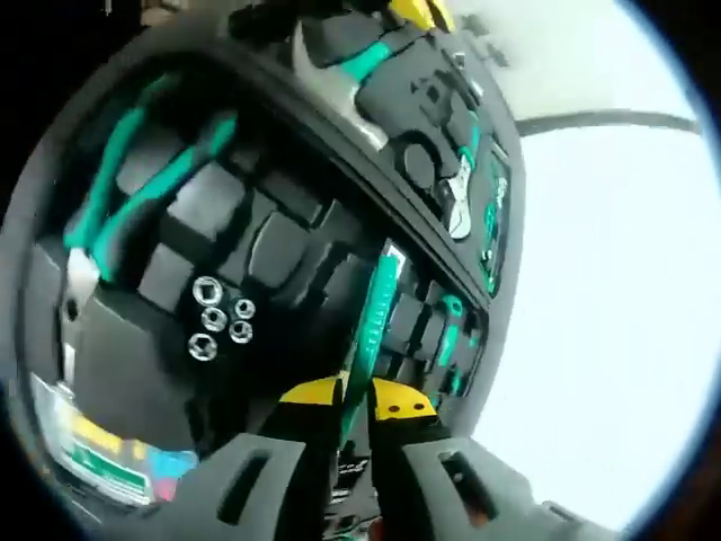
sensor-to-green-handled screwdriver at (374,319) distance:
11.5 centimeters.
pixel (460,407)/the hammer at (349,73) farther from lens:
Pixel (460,407).
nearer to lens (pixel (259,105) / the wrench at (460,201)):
Pixel (259,105).
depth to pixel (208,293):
9.2 centimeters.
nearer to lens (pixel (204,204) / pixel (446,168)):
Pixel (204,204).
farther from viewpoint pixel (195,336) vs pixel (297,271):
Pixel (297,271).
